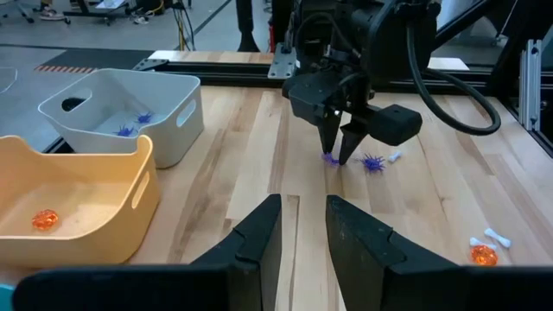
By how much, and which way, is the purple spider @ <371, 162> off to the side of the gripper? No need to be exact. Tell me briefly.
=> Roughly 12 centimetres to the right.
By how much, and which way, is the small white bone @ <505, 242> off to the side of the gripper? No need to be exact. Tell me briefly.
=> Roughly 24 centimetres to the right.
By how much, and which way, is the orange bin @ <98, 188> off to the side of the gripper? No need to be exact. Tell me briefly.
=> Roughly 25 centimetres to the left.
If we only count the gripper's forward direction, how far is the purple spider @ <371, 162> from the fingertips? No need to be exact. Tell me briefly.
=> Looks like 27 centimetres.
I need the approach-axis distance from the fingertips to the orange bin. No need to be exact. Tell me briefly.
=> Around 23 centimetres to go.
What's the camera depth reading for the small white bone @ <505, 242>? No need to be exact. Answer in a sentence.
=> It's about 30 centimetres away.
